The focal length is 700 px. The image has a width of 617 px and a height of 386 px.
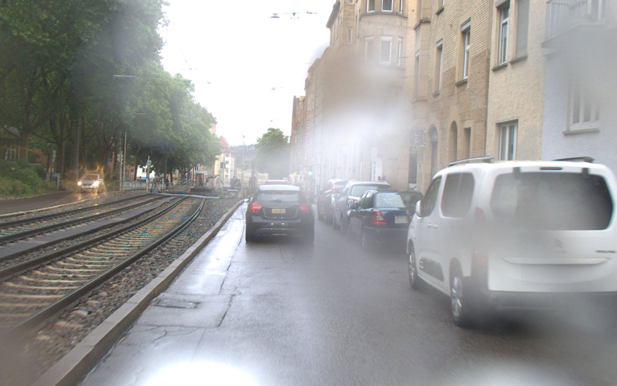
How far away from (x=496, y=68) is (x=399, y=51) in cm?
2666

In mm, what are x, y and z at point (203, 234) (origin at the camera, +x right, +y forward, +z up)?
(-2837, 18851, -1058)

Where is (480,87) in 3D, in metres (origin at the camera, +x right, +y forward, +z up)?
(5.61, 23.03, 3.30)

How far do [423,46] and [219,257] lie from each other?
1940 cm

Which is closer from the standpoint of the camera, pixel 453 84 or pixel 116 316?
pixel 116 316

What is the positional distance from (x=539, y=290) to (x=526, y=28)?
544 inches

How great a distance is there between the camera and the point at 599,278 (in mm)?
7320

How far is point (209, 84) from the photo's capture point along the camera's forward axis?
97.8ft

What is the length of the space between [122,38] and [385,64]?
17307 millimetres

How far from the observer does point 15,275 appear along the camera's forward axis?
10.4 m

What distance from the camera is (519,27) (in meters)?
20.1

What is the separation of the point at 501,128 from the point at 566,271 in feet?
48.2

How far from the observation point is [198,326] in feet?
23.9

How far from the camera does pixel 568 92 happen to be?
16454mm

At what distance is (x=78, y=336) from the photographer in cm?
650

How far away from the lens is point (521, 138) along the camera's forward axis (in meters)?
19.2

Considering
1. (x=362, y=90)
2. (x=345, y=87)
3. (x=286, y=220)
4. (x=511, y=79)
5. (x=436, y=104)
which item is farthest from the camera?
(x=345, y=87)

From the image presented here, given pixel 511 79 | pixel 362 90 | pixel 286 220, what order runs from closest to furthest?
pixel 286 220
pixel 511 79
pixel 362 90

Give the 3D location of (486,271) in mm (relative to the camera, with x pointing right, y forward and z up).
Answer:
(1824, 7251, -765)

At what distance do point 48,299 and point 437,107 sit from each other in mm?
22393

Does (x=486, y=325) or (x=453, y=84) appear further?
(x=453, y=84)

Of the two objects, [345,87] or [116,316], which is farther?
[345,87]

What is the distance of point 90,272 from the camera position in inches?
453
